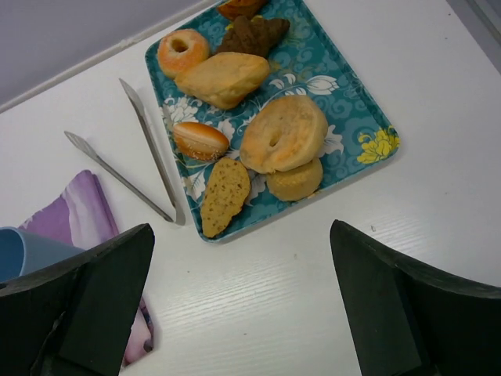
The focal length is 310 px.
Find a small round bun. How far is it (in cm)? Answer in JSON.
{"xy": [199, 141], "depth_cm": 38.4}
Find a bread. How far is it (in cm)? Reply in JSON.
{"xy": [221, 80], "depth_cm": 39.8}
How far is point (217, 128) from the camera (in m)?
0.44
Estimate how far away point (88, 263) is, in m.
0.10
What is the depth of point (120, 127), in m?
0.51
